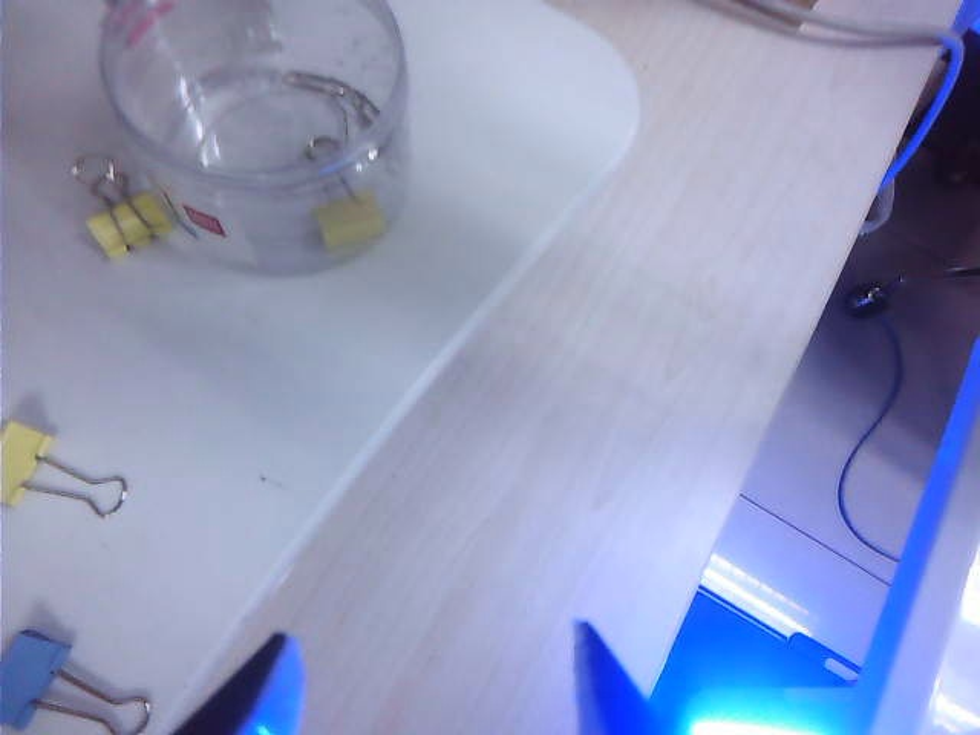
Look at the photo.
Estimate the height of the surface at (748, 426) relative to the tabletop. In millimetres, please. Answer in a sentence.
Measured up from the tabletop, the surface at (748, 426) is at 0 millimeters.
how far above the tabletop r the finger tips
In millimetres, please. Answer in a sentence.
The fingertips are 213 millimeters off the tabletop.
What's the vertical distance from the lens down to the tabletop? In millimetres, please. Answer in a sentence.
The lens's height over the tabletop is 316 millimeters.
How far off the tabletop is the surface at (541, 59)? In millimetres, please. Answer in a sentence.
The surface at (541, 59) is 58 millimeters above the tabletop.
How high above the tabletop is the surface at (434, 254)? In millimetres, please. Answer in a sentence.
Measured up from the tabletop, the surface at (434, 254) is at 57 millimeters.
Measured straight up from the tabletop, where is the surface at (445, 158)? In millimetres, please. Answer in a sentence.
The surface at (445, 158) is 58 millimeters above the tabletop.
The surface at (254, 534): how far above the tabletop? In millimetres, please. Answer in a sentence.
The surface at (254, 534) is 57 millimeters above the tabletop.
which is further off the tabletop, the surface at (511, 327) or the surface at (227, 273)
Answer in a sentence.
The one that's higher is the surface at (227, 273).
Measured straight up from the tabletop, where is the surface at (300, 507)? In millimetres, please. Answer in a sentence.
Relative to the tabletop, the height of the surface at (300, 507) is 57 millimeters.
